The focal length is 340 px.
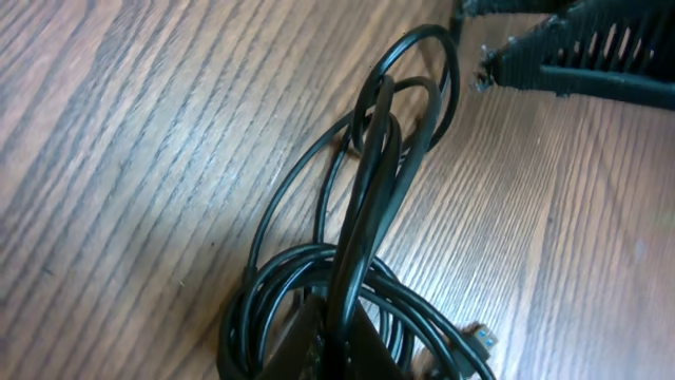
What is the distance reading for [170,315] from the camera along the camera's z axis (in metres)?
0.155

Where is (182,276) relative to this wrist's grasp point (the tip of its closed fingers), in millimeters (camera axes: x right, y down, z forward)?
(-71, 6, 63)

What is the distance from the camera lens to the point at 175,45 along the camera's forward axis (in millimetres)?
168

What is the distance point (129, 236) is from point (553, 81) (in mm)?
189

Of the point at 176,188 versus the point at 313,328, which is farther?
the point at 176,188

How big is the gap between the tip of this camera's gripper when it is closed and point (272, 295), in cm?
5.7

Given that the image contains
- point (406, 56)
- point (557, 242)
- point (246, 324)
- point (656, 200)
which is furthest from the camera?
point (656, 200)

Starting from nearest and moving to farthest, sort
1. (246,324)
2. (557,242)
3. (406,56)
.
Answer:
(246,324) → (406,56) → (557,242)

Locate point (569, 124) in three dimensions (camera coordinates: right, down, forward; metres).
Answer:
(0.167, -0.048, 0.246)

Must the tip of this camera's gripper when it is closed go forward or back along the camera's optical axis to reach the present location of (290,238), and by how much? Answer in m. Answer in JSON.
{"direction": "forward", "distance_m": 0.081}

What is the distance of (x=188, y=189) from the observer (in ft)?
0.536

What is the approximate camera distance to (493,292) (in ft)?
0.690

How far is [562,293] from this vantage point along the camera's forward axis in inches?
8.96

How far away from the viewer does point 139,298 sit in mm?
152

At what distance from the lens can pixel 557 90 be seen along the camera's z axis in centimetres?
13.3

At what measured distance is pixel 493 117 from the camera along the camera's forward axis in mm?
225

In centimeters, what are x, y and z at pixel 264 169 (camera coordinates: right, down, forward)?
(-3.8, -1.1, 17.6)

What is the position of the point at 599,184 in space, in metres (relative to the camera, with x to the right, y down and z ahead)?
(0.192, -0.005, 0.250)

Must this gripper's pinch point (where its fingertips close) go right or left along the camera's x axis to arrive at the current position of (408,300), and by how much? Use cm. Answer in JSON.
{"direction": "right", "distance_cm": 3.1}

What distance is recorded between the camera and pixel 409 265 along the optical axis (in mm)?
195

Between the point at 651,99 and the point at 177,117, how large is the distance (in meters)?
0.198

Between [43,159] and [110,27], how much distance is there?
0.068 meters

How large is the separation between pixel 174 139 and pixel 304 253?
0.083 m

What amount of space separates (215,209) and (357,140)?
0.260 ft

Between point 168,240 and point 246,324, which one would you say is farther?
point 168,240

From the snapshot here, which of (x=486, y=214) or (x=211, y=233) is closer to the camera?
(x=211, y=233)

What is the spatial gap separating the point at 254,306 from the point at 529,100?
222 millimetres
